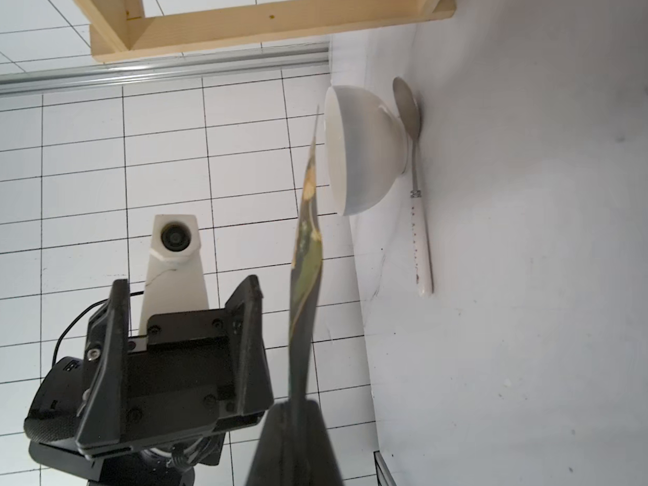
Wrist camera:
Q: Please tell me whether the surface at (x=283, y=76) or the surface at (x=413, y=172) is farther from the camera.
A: surface at (x=283, y=76)
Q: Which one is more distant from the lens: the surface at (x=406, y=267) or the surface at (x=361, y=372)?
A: surface at (x=361, y=372)
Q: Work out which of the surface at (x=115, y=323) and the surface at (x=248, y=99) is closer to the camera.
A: surface at (x=115, y=323)
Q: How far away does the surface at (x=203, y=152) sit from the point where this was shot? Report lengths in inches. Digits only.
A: 27.4
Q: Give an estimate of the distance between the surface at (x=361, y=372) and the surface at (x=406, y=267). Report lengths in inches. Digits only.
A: 14.0
